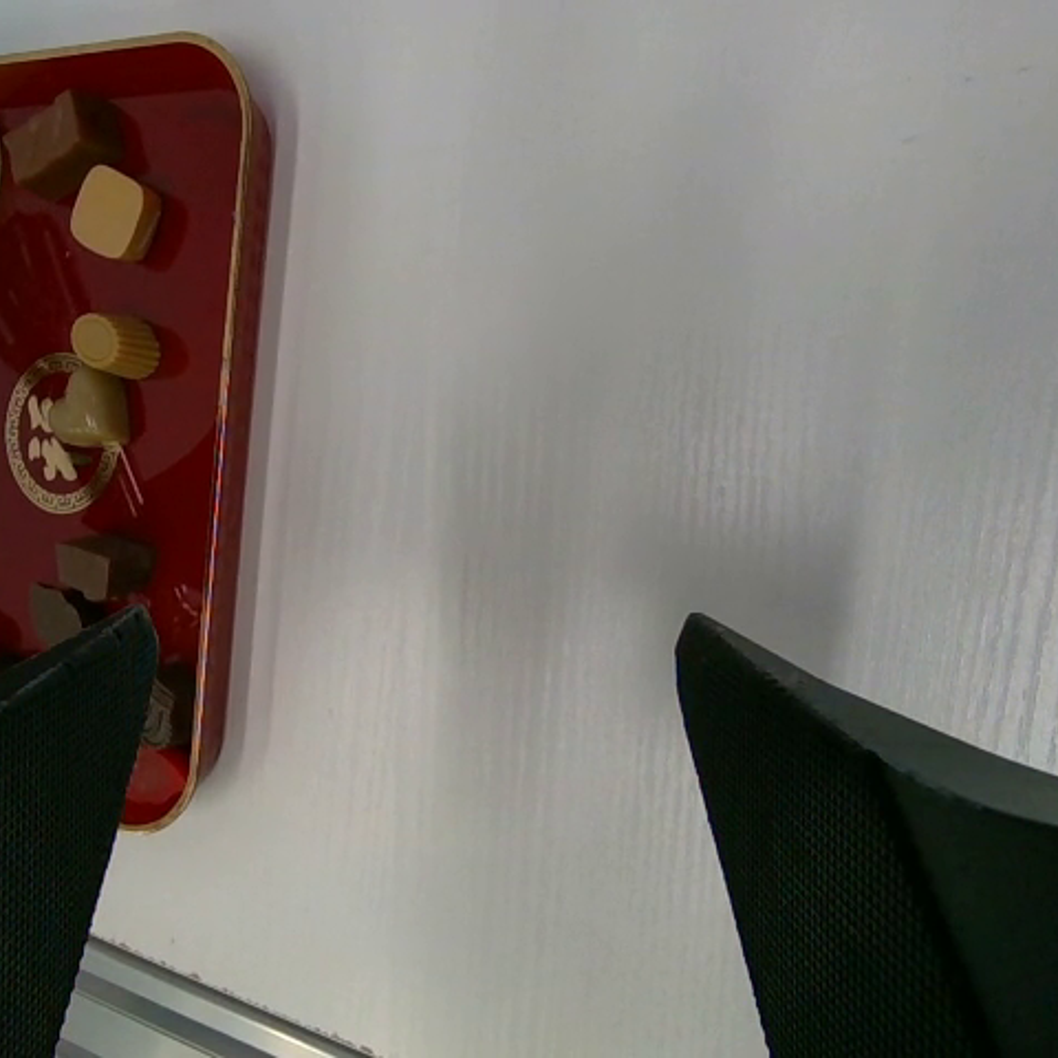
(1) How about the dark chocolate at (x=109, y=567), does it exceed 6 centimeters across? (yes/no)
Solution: no
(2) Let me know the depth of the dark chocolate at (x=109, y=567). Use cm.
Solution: 26.3 centimeters
